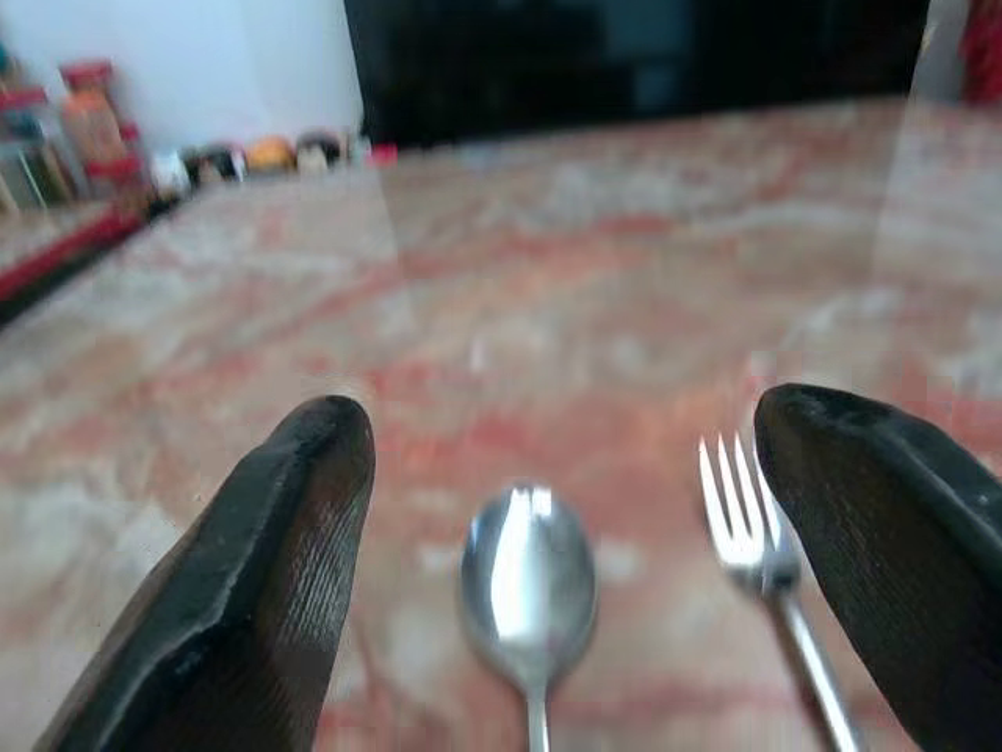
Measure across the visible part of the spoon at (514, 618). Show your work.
Physical size ≈ 3.8 cm
Edges: (461, 618), (595, 618)
Size in pixels = 595 − 461 = 134 px
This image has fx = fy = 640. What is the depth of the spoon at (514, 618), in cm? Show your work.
Depth = focal length × physical size ÷ size in pixels = 640 × 3.8 ÷ 134 = 18.1 cm
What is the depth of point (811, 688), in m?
0.160
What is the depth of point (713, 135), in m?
0.737
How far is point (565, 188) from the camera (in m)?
0.587
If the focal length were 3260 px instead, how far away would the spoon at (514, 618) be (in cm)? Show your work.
Depth = focal length × physical size ÷ size in pixels = 3260 × 3.8 ÷ 134 = 92.4 cm
